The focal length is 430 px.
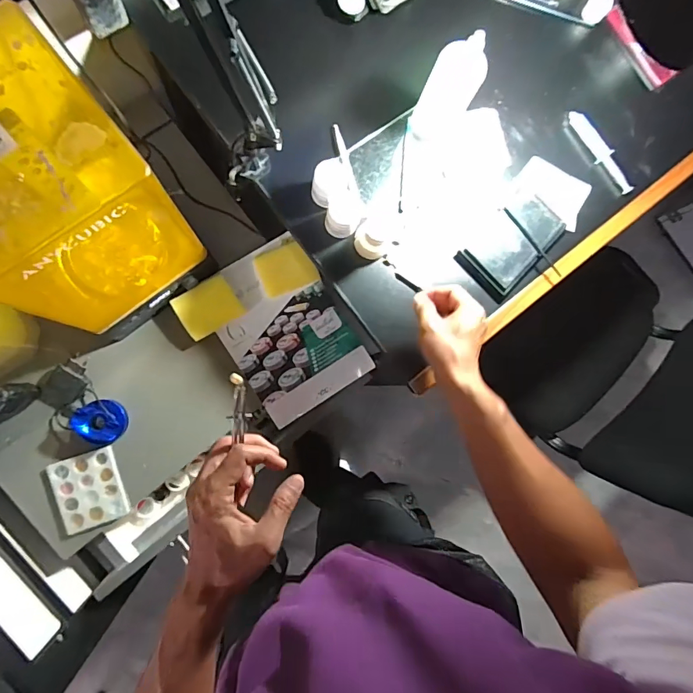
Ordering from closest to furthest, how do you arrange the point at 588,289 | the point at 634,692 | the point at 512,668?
the point at 634,692, the point at 512,668, the point at 588,289

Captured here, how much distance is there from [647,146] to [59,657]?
1.20m

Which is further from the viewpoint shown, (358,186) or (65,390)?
(65,390)

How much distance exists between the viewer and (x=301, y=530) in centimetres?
133.8

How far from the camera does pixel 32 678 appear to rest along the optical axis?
0.56 meters

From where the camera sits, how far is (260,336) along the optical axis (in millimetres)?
767

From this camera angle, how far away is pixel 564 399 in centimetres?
108.3

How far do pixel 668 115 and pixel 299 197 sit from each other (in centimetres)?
63.3

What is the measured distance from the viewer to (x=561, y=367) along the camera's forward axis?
1.09m

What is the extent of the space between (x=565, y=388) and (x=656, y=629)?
878 millimetres

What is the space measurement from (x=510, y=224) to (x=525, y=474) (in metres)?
0.37

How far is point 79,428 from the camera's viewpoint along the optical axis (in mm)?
691

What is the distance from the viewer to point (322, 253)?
0.60m

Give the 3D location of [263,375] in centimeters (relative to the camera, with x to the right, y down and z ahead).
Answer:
(-14.9, 5.1, 76.5)

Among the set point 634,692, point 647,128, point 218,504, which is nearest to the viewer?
point 634,692

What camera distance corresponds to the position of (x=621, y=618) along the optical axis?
30.2 cm

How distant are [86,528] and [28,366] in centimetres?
28.4

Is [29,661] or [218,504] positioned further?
[29,661]

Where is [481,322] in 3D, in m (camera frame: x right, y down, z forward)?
(0.156, -0.027, 0.494)

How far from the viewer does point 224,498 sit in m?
0.35

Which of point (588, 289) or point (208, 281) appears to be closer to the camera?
point (208, 281)

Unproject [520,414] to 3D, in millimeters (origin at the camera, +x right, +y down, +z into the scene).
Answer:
(457, 179, 1122)

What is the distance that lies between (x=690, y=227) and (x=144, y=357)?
1.76m
